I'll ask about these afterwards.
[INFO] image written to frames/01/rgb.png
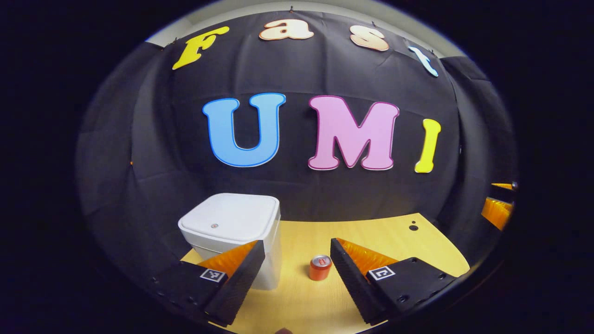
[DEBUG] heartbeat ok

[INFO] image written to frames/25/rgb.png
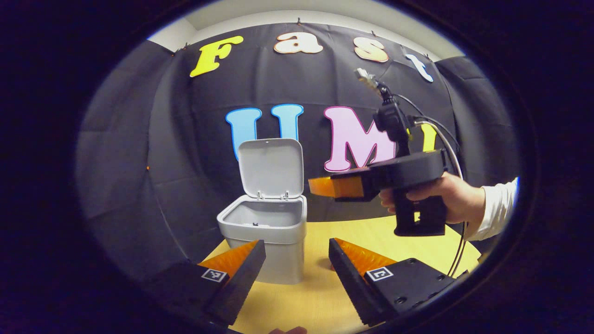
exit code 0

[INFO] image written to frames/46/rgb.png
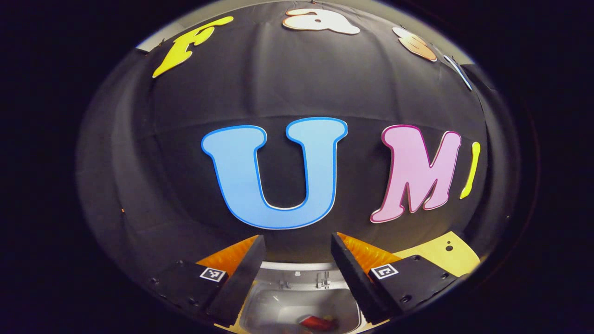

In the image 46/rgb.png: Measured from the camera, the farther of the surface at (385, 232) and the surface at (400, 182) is the surface at (385, 232).
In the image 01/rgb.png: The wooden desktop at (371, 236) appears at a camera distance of 21 in.
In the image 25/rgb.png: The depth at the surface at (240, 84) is 21 in.
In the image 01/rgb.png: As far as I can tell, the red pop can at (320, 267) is 12 in from the camera.
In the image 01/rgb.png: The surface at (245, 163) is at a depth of 22 in.
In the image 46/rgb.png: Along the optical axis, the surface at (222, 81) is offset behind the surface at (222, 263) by 8 in.
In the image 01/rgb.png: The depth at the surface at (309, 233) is 24 in.
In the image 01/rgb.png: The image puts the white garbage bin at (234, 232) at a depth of 9 in.
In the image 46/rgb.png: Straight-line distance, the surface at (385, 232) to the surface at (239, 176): 19 in.
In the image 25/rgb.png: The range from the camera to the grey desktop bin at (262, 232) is 11 in.
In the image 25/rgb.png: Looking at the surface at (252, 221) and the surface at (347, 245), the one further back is the surface at (252, 221).
